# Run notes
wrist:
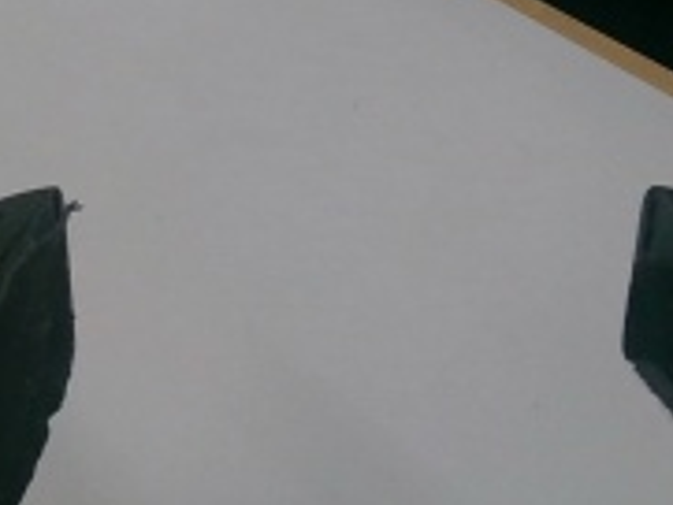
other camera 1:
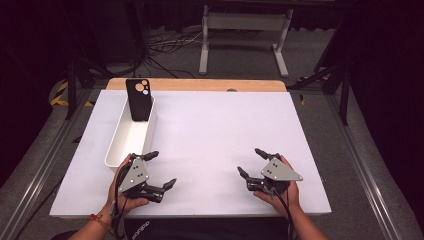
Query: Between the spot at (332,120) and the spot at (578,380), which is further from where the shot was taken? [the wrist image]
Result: the spot at (332,120)
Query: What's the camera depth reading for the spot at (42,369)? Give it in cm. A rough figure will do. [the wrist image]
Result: 8 centimeters
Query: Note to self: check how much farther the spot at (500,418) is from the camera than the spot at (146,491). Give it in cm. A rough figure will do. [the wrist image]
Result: 5 centimeters
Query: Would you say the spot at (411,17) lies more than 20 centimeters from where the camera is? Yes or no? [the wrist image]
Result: yes
